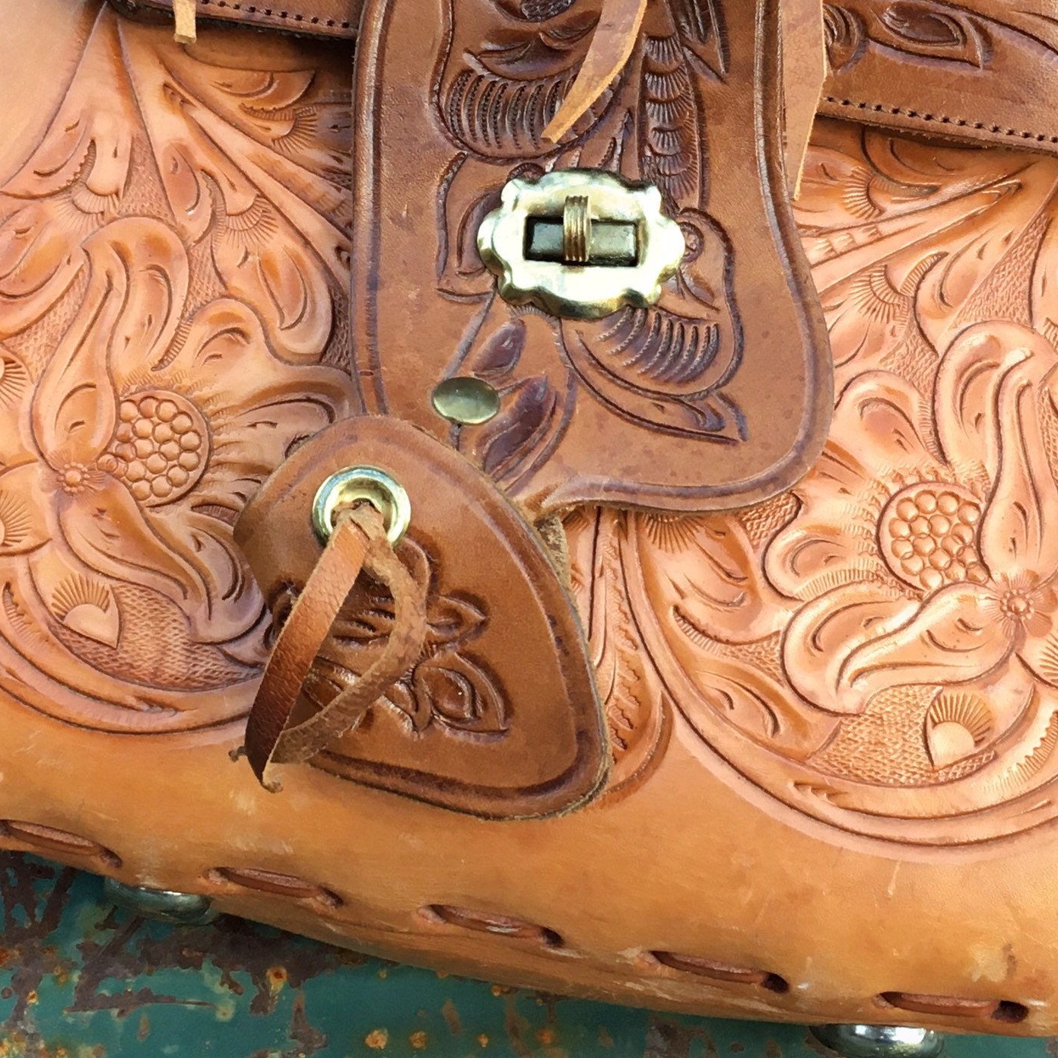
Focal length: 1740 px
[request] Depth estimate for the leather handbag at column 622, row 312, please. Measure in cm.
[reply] 29.5 cm
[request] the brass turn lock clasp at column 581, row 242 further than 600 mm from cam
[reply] nope
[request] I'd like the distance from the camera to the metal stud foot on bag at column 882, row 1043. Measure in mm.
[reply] 327 mm
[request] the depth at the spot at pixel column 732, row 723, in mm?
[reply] 290 mm
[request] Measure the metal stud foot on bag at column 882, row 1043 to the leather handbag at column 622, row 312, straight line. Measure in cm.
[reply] 15.0 cm
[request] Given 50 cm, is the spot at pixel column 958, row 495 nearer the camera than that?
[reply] yep
